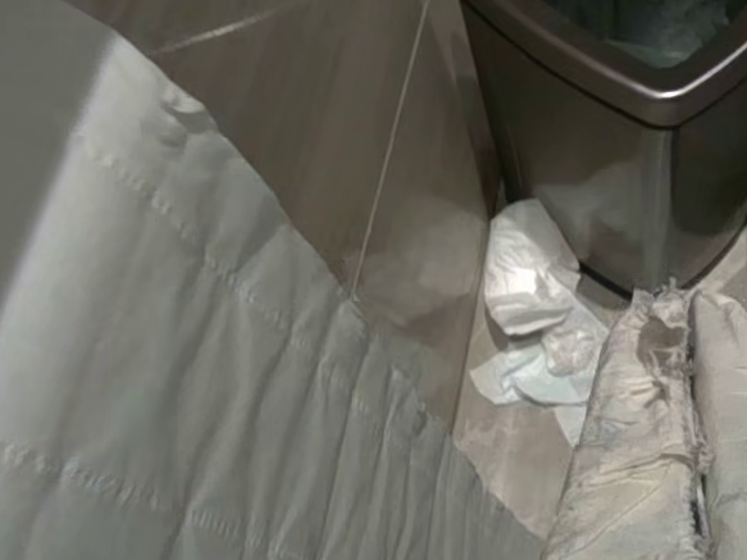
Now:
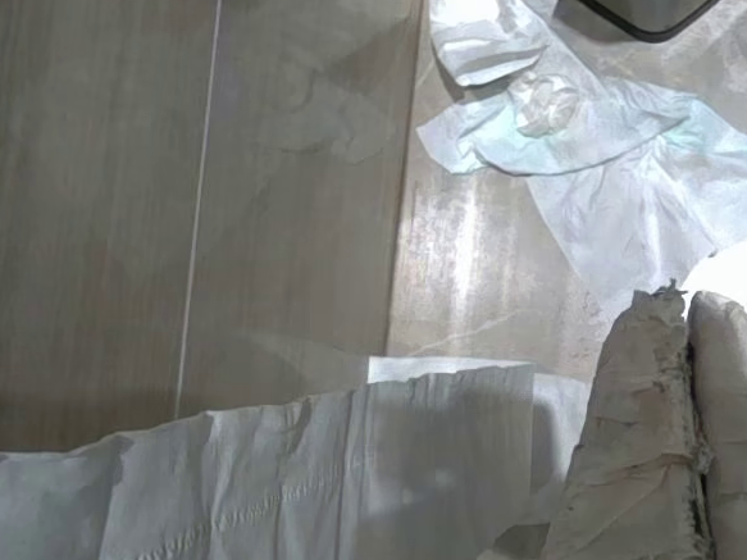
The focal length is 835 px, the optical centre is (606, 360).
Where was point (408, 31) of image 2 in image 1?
[468, 303]
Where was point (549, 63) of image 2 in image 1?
[573, 320]
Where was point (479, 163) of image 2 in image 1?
[517, 396]
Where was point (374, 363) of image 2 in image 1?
hidden
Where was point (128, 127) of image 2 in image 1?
hidden
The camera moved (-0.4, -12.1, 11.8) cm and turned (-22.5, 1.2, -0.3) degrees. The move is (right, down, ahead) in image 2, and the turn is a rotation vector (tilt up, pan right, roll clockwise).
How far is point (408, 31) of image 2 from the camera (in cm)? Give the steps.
In image 1: (468, 303)
Lens distortion: small
Without the rotation = (468, 303) rotated by (22.5, -1.2, 0.3) degrees = (434, -57)
Parallax in y = -57 - 31 = -88 px
Pixels from centre = -57 - 360 = -417 px
Depth = (focal length * move down - pixels from centre * move ahead) / parallax = (835 * (-12.1) - (-417) * 11.8) / (-88) = (-10103.5 - (-4920.6)) / (-88) = -5182.9 / (-88) = 58.9 cm
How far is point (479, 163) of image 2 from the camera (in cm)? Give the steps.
In image 1: (517, 396)
Lens distortion: small
Without the rotation = (517, 396) rotated by (22.5, -1.2, 0.3) degrees = (494, 55)
Parallax in y = 55 - 163 = -108 px
Pixels from centre = 55 - 360 = -305 px
Depth = (focal length * move down - pixels from centre * move ahead) / parallax = (835 * (-12.1) - (-305) * 11.8) / (-108) = (-10103.5 - (-3599)) / (-108) = -6504.5 / (-108) = 60.2 cm
